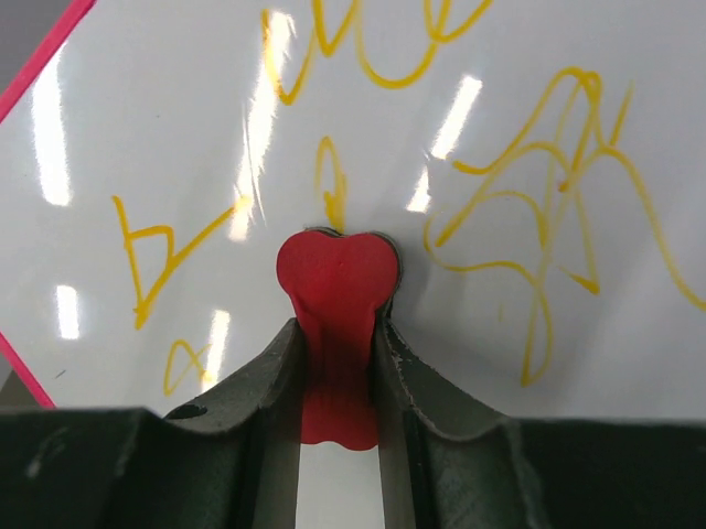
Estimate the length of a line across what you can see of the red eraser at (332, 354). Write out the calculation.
Physical span: about 6.7 cm
Edge pixels: (328, 440), (339, 237)
Span in pixels = sqrt((339 - 328)^2 + (440 - 237)^2) = 203 px
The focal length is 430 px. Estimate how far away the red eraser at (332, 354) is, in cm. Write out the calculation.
Depth = focal length * physical span / span in pixels = 430 * 6.7 / 203 = 14.2 cm
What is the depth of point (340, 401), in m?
0.14
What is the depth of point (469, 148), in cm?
13.5
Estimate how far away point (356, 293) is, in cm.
13.4
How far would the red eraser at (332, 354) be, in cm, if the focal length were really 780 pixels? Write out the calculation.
Depth = focal length * physical span / span in pixels = 780 * 6.7 / 203 = 25.7 cm
